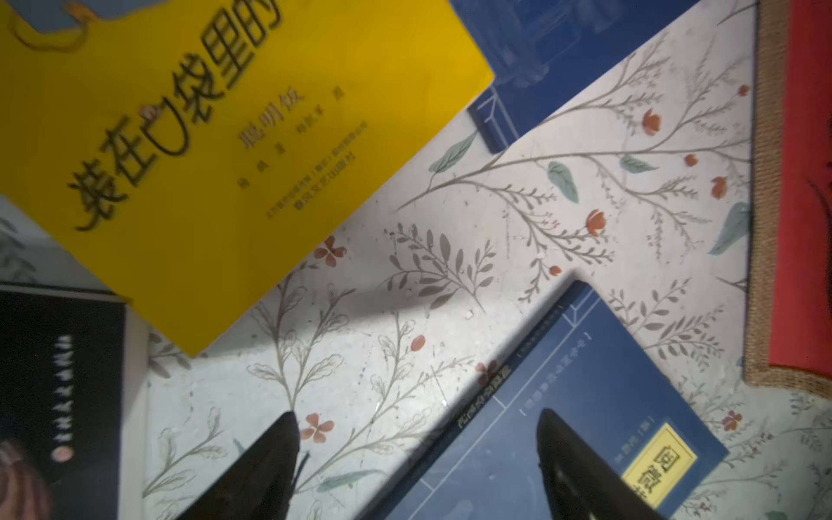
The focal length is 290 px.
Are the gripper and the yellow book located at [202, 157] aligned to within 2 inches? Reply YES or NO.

NO

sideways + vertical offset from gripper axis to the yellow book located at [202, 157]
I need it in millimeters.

71 millimeters left, then 73 millimeters up

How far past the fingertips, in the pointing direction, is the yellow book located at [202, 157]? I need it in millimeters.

38 millimeters

